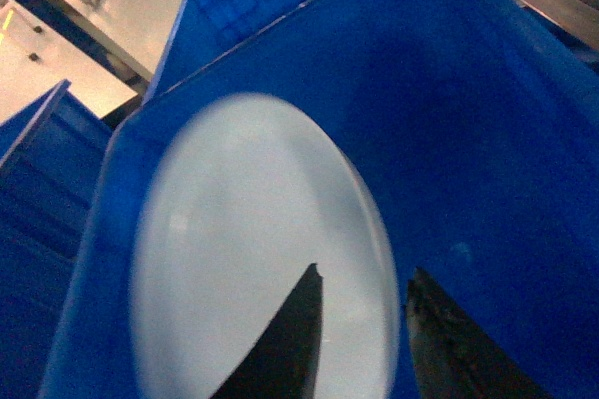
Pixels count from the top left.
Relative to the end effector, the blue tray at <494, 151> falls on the right.
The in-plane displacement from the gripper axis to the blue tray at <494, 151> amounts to 5 inches right and 3 inches down.
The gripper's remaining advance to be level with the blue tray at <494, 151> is 10 inches.
